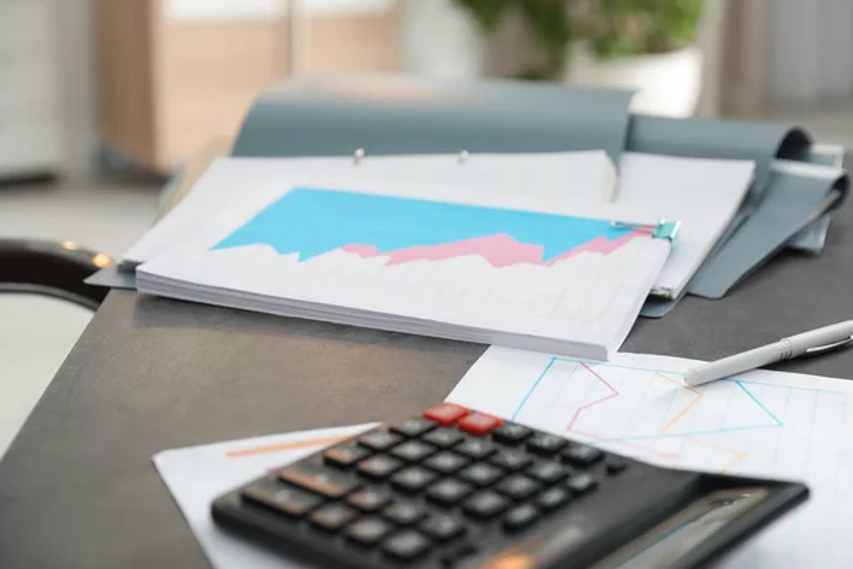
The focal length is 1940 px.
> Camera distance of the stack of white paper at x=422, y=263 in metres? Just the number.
0.997
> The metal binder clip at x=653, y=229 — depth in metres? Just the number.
1.033
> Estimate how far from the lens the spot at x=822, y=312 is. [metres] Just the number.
0.965
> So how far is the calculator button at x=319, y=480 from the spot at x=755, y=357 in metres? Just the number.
0.242
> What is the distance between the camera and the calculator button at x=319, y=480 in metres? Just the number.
0.749
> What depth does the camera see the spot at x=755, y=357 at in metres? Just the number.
0.889
